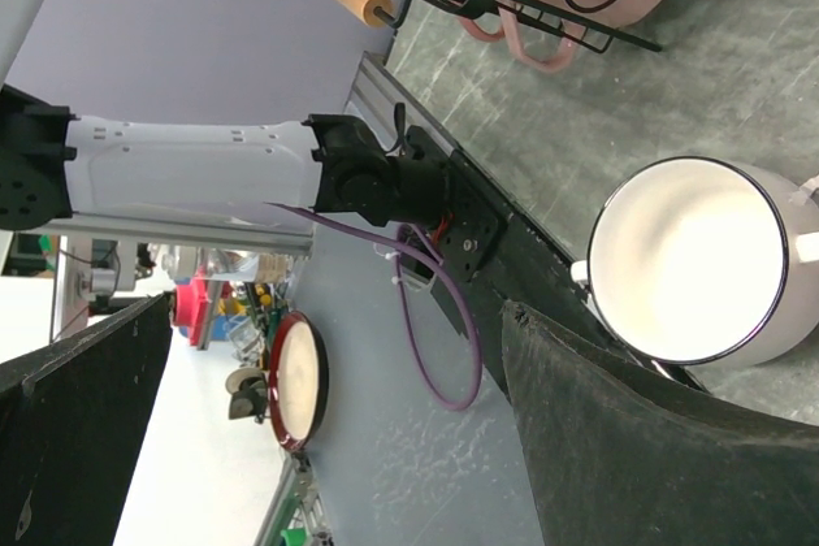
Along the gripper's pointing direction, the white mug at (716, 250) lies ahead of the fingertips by 0.119 meters.
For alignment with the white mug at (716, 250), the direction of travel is right.
